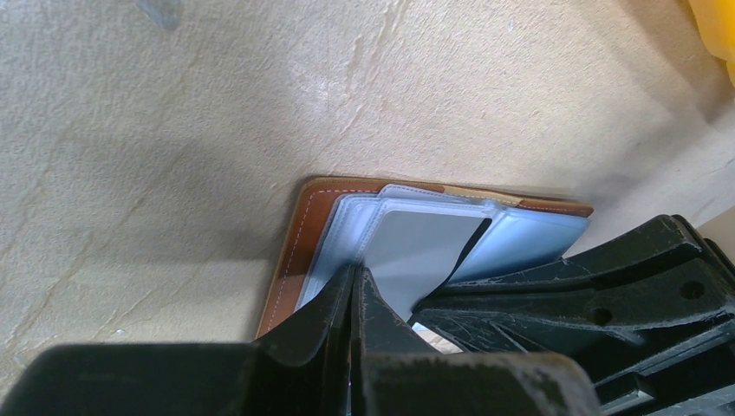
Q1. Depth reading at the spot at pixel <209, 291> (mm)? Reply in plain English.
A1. Measured from the camera, the spot at pixel <209, 291> is 139 millimetres away.

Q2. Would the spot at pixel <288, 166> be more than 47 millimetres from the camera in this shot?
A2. yep

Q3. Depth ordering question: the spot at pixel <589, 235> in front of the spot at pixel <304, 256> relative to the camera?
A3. nope

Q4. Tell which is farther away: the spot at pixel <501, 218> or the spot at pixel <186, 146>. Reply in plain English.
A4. Comparing the spot at pixel <501, 218> with the spot at pixel <186, 146>, the object at greater depth is the spot at pixel <501, 218>.

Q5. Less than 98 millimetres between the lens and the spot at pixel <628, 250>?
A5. nope

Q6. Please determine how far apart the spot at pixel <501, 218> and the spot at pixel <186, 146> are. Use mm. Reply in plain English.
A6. As the crow flies, the spot at pixel <501, 218> to the spot at pixel <186, 146> is 128 millimetres.

